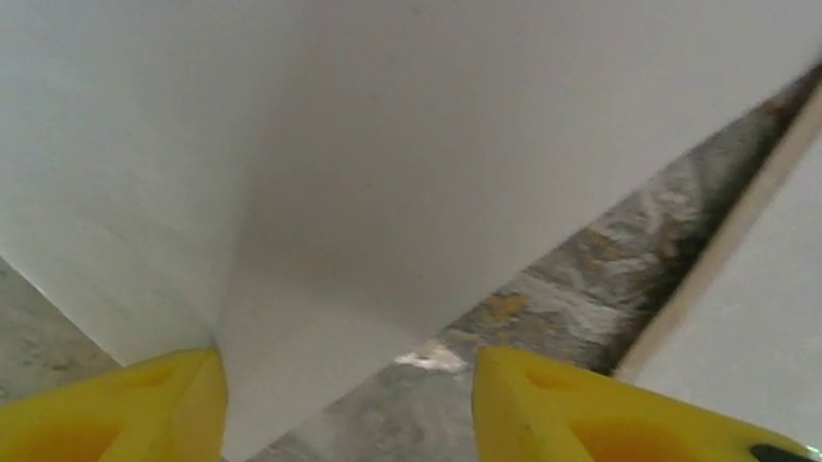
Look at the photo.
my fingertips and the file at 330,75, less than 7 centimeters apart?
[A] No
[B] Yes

B

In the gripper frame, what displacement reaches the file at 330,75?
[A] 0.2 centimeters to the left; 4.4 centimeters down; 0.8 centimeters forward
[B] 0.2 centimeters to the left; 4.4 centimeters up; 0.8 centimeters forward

B

